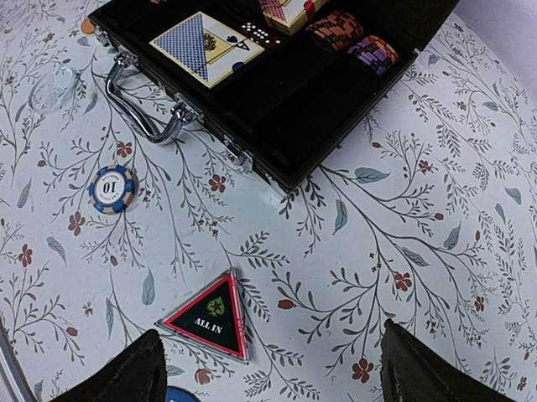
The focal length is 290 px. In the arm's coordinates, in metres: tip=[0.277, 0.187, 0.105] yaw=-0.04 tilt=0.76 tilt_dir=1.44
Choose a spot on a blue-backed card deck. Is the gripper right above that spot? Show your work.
Blue-backed card deck: at (211, 50)
Spot straight below the gripper: (262, 318)
Gap right in the image ≈ -0.042 m
Gap up in the image ≈ 0.214 m
Image right, in the arm's axes = (cos(yaw), sin(yaw)) = (cos(-0.04), sin(-0.04)) = (0.999, -0.040)
Image up, in the arm's axes = (-sin(yaw), cos(yaw)) = (0.040, 0.999)
Move = gap right * image right + gap up * image up = -0.042 * (0.999, -0.040) + 0.214 * (0.040, 0.999) = (-0.033, 0.215) m
Target = tip + move = (0.277, 0.187) + (-0.033, 0.215) = (0.244, 0.402) m
Distance to move = sqrt((-0.033)^2 + 0.215^2) = 0.218 m
Lined up (within 0.02 m)? 0.218 >= 0.02, so no
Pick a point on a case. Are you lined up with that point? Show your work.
Case: at (284, 110)
Spot straight below the gripper: (262, 318)
Gap right in the image ≈ 0.019 m
Gap up in the image ≈ 0.151 m
Image right, in the arm's axes = (cos(yaw), sin(yaw)) = (cos(-0.04), sin(-0.04)) = (0.999, -0.040)
Image up, in the arm's axes = (-sin(yaw), cos(yaw)) = (0.040, 0.999)
Move = gap right * image right + gap up * image up = 0.019 * (0.999, -0.040) + 0.151 * (0.040, 0.999) = (0.025, 0.150) m
Target = tip + move = (0.277, 0.187) + (0.025, 0.150) = (0.302, 0.337) m
Distance to move = sqrt(0.025^2 + 0.150^2) = 0.152 m
Lined up (within 0.02 m)? 0.152 >= 0.02, so no
